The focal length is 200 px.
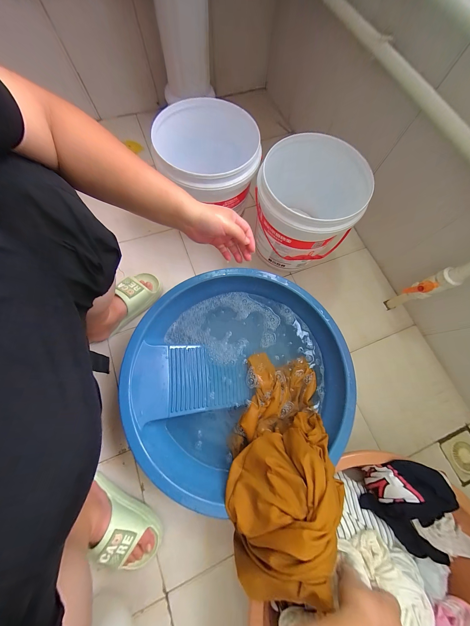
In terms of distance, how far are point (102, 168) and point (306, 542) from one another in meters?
0.603

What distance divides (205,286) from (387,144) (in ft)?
1.999

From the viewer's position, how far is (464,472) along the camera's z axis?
21.45 inches

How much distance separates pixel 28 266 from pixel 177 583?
2.279 feet

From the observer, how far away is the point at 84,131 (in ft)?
0.820

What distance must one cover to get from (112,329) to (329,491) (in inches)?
23.53

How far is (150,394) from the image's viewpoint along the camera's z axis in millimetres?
429

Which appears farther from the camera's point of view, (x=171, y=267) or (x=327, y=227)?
(x=171, y=267)

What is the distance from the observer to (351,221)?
1.487 ft

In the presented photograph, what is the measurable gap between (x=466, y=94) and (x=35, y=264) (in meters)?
0.898

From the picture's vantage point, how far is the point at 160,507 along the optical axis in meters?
0.511

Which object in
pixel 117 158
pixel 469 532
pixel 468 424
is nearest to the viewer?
pixel 117 158

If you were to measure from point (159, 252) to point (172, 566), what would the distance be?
31.91 inches

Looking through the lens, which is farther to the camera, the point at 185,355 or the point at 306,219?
the point at 185,355

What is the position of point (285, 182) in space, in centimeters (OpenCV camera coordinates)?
(15.5, -40.5, 62.3)

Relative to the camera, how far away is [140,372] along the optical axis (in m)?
0.439

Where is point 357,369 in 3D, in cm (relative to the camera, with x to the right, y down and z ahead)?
(37.0, 17.0, 60.7)

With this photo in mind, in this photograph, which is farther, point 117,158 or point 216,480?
point 216,480

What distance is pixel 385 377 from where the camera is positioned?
60.4 centimetres

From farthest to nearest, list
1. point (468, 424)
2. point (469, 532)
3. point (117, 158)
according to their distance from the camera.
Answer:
point (468, 424)
point (469, 532)
point (117, 158)

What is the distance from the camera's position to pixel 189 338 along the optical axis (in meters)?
0.507

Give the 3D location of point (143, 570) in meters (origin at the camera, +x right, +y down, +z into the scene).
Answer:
(-0.204, 0.576, 0.451)

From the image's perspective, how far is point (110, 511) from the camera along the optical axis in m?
0.430
